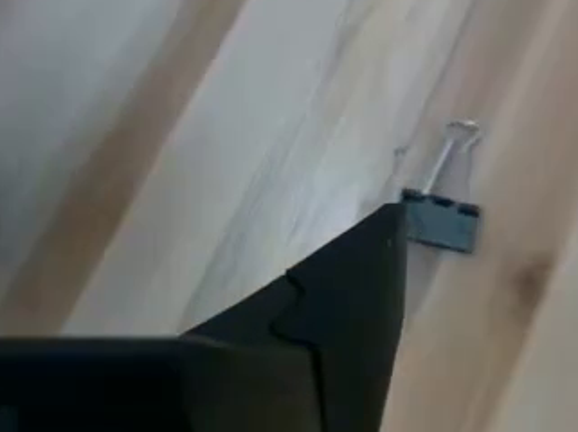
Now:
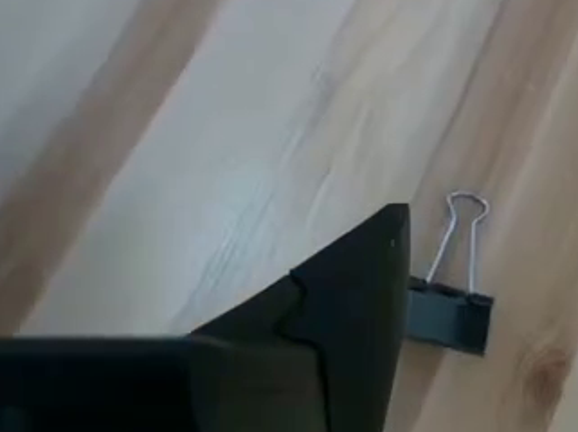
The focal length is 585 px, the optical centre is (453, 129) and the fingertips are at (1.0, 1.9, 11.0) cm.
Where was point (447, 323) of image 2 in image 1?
[443, 227]
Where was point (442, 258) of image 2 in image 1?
[438, 173]
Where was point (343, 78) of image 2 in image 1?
[355, 32]
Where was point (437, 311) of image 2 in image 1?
[433, 218]
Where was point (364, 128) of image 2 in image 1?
[374, 71]
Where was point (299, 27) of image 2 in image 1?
out of view
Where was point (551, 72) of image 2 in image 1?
[540, 13]
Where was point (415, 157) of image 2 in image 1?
[417, 92]
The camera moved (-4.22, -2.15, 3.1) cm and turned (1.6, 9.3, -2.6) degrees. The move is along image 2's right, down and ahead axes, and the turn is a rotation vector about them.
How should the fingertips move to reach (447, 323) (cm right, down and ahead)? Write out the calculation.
Same point in image 1: (443, 227)
Lens distortion: small
Without the rotation = (443, 227) rotated by (-1.6, -9.3, 2.6) degrees = (342, 243)
Shift in x = 342 - 447 = -105 px
Pixels from centre = 342 - 453 = -111 px
Depth = (focal length × move right - pixels from centre × move ahead) / shift = (585 × (-4.22) - (-111) × 3.1) / (-105) = (-2468.7 - (-344.1)) / (-105) = -2124.6 / (-105) = 20.2 cm
Right of the camera = (x - centre x) × depth / focal length = (447 - 453) × 20.2 / 585 = -0.2 cm
Down from the camera = (y - centre y) × depth / focal length = (323 - 129) × 20.2 / 585 = 6.7 cm
From the fingertips = (right, down, depth) - fingertips = (-0.2, 6.7, 20.2) - (1.0, 1.9, 11.0) = (-1.2, 4.8, 9.2) cm
If I closed now, would that point be between the fingertips? no
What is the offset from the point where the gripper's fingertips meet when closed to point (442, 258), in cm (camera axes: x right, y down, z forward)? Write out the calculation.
Same point in image 1: (438, 173)
Lens distortion: small
Without the rotation = (438, 173) rotated by (-1.6, -9.3, 2.6) degrees = (339, 188)
Shift in x = 339 - 442 = -103 px
Pixels from centre = 339 - 453 = -114 px
Depth = (focal length × move right - pixels from centre × move ahead) / shift = (585 × (-4.22) - (-114) × 3.1) / (-103) = (-2468.7 - (-353.4)) / (-103) = -2115.3 / (-103) = 20.5 cm
Right of the camera = (x - centre x) × depth / focal length = (442 - 453) × 20.5 / 585 = -0.4 cm
Down from the camera = (y - centre y) × depth / focal length = (258 - 129) × 20.5 / 585 = 4.5 cm
From the fingertips = (right, down, depth) - fingertips = (-0.4, 4.5, 20.5) - (1.0, 1.9, 11.0) = (-1.4, 2.6, 9.5) cm
If I closed now, would that point be between the fingertips? no
